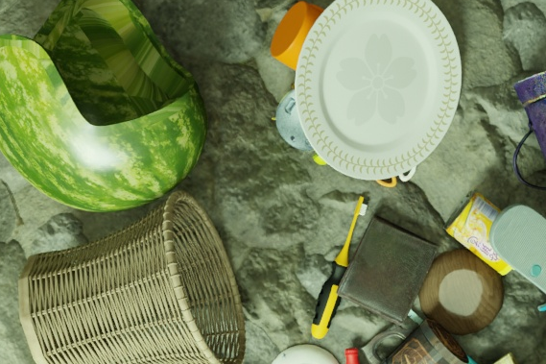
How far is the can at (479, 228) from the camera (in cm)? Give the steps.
Endpoints: (450, 223), (511, 270)
True size ≈ 10.1 cm
Size in the image = √((511 − 450)² + (270 − 223)²) = 77 px
Focal length ≈ 880 px
Distance from the camera = focal length × true size / size in the image = 880 × 10.1 / 77 = 115.4 cm
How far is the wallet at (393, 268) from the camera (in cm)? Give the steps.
Endpoints: (405, 229), (367, 309)
True size ≈ 11.6 cm
Size in the image = √((405 − 367)² + (309 − 229)²) = 89 px
Distance from the camera = focal length × true size / size in the image = 880 × 11.6 / 89 = 114.7 cm
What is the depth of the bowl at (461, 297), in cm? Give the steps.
Endpoints: (428, 270), (496, 316)
True size ≈ 10.9 cm
Size in the image = √((496 − 428)² + (316 − 270)²) = 82 px
Distance from the camera = focal length × true size / size in the image = 880 × 10.9 / 82 = 117.0 cm
